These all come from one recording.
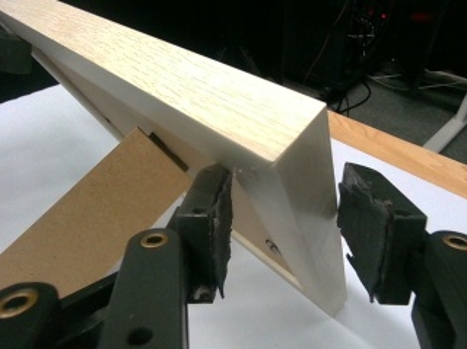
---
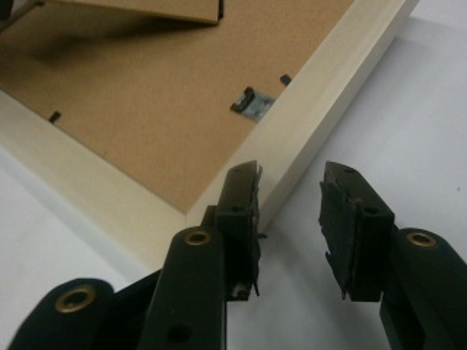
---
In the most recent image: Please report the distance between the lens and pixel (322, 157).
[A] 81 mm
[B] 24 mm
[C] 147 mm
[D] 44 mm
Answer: C
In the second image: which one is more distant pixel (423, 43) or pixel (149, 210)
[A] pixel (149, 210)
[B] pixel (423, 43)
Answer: B
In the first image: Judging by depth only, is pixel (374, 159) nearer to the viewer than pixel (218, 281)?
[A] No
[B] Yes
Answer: A
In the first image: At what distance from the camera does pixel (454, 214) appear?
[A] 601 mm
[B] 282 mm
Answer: B
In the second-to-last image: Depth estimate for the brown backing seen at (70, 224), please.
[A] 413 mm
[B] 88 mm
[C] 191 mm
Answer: C
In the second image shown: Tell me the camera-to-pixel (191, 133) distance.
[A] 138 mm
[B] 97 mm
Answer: A
